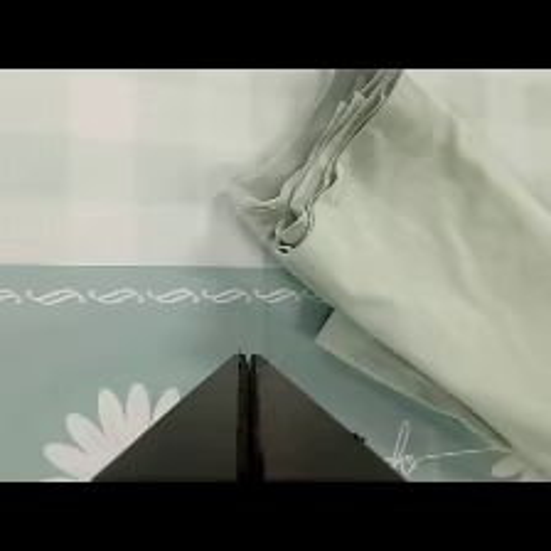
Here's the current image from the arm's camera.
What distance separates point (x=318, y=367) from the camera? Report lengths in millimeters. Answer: ~399 millimeters.
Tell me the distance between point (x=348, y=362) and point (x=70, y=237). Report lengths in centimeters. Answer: ~20 centimeters.
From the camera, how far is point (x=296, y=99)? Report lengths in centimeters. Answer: ~41 centimeters.
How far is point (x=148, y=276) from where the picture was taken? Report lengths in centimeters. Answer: ~37 centimeters.
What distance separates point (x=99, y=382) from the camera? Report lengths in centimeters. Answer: ~35 centimeters.
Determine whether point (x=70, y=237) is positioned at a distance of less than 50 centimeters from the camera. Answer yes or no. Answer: Yes.
